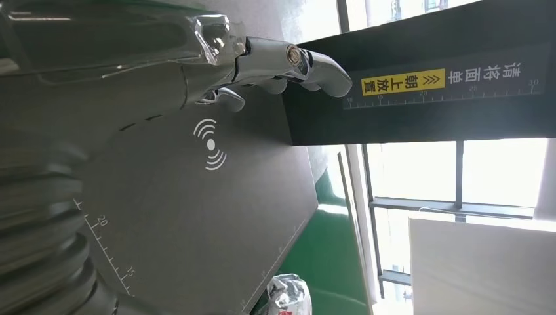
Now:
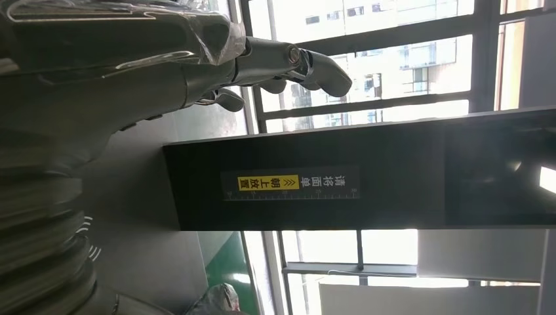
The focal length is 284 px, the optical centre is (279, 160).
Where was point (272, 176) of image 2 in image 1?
[407, 73]
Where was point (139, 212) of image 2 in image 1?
[255, 122]
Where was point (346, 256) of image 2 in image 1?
[441, 193]
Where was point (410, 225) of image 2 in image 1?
out of view
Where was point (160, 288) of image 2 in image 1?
[278, 201]
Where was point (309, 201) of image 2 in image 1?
[457, 102]
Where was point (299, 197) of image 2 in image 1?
[443, 98]
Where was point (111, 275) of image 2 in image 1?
[237, 182]
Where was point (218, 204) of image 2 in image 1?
[335, 114]
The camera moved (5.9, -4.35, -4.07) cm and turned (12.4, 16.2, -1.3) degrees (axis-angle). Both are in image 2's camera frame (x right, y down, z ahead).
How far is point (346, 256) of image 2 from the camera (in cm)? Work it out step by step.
In image 1: (441, 193)
Lens distortion: small
With the camera's turn undone = (441, 193) rotated by (-12.4, -16.2, 1.3) degrees = (351, 254)
Disparity in x = 351 - 346 = 5 px, too small to triangulate
Estimated depth ~ 326.0 cm
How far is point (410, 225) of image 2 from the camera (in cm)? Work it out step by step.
In image 1: out of view, so can't triangulate
Estimated depth ~ 36.4 cm
